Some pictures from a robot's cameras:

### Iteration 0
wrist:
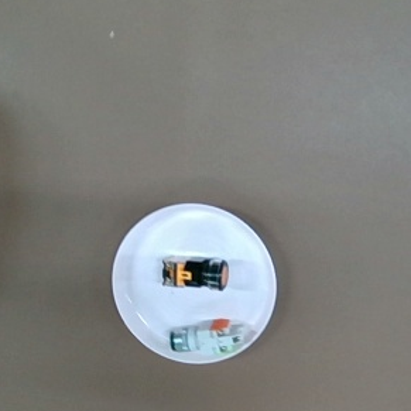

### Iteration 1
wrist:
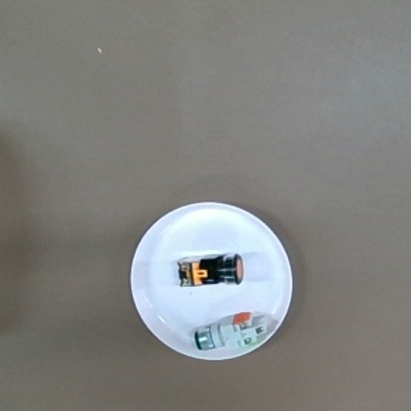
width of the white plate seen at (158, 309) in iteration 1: 19 cm
